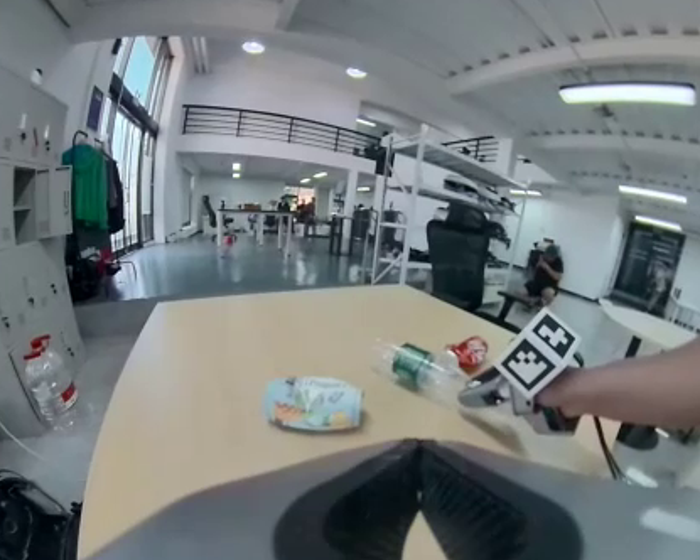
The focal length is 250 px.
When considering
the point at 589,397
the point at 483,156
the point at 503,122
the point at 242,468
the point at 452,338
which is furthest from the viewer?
the point at 483,156

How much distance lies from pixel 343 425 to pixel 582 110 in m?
3.829

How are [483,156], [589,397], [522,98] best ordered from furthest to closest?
[483,156] → [522,98] → [589,397]

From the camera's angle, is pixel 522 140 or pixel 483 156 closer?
pixel 522 140

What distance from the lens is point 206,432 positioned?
331mm

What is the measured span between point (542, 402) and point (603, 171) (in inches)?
223.22

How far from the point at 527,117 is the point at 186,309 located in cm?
414.6

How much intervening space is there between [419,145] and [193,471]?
8.320ft

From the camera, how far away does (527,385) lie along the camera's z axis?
0.834ft

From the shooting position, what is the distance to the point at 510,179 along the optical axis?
2.723m

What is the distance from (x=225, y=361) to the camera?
52.2cm

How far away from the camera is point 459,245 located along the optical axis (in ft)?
4.871

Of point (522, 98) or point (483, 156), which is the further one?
point (483, 156)

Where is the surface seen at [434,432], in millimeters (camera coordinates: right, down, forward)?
(127, 243, 340)

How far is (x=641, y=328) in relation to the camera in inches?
30.61

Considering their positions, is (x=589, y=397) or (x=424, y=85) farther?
(x=424, y=85)

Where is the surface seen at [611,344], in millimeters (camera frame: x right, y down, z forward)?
(3402, 754, 2150)

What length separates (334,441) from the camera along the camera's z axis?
1.087 ft

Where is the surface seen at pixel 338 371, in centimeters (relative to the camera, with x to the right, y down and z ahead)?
(-2.9, 18.9, 50.9)

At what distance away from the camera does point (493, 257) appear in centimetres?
312.8

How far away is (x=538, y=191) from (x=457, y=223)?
5.248 meters

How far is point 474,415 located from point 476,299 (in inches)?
52.58

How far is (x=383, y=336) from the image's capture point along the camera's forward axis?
2.230ft
